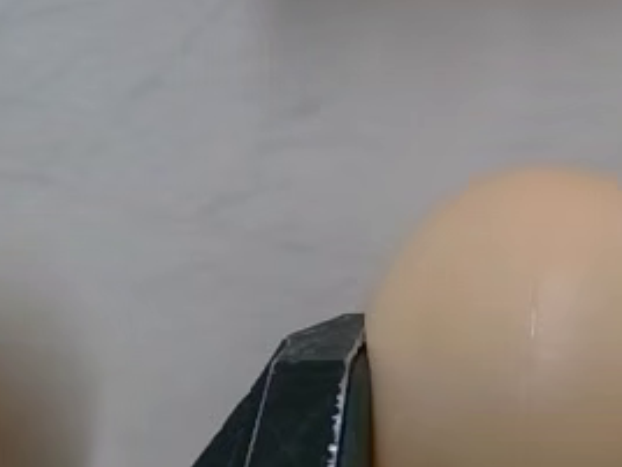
What depth does the camera see the surface at (207, 263) at? No need to be exact.
Answer:
about 107mm
What's the depth to the surface at (186, 70)? No need to be exact.
Answer:
about 118mm
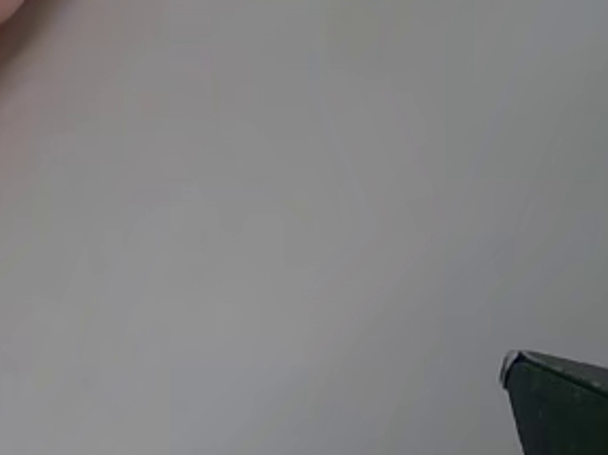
What depth does the camera see the surface at (548, 443) at? No need to be exact.
Answer:
about 100mm
What's the depth to the surface at (132, 194)? No need to be exact.
Answer:
about 242mm
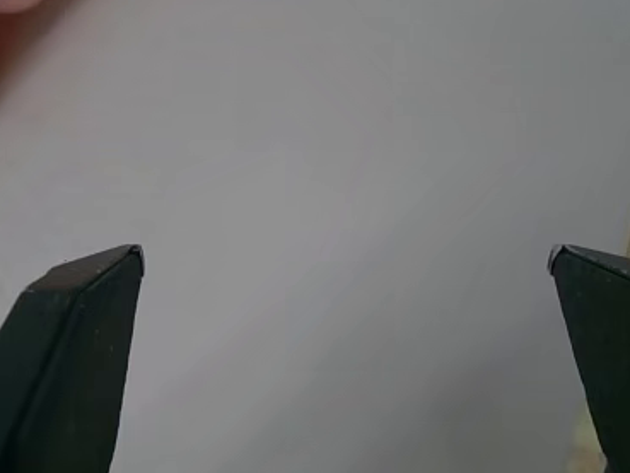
What depth does the camera see the surface at (135, 275) at? No need to be exact.
Answer:
about 97mm
What's the depth to the surface at (622, 17)? No need to be exact.
Answer:
about 216mm
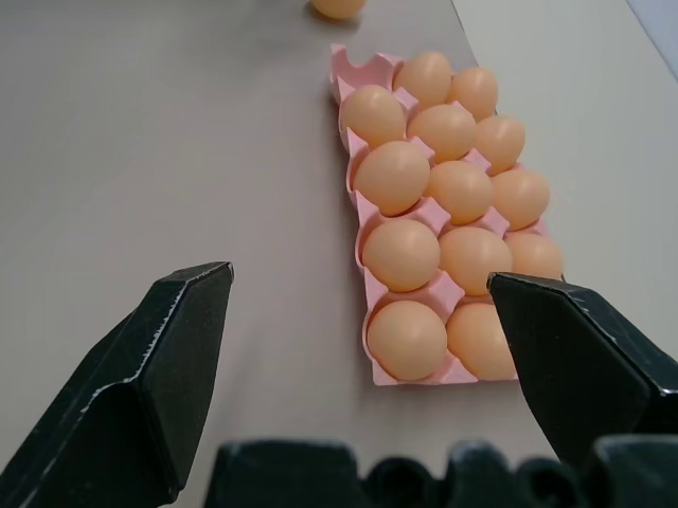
What depth does the camera see the surface at (566, 310) at? No need to be exact.
Answer:
about 72mm
What's the depth to the surface at (392, 84)? No need to be exact.
Answer:
about 301mm
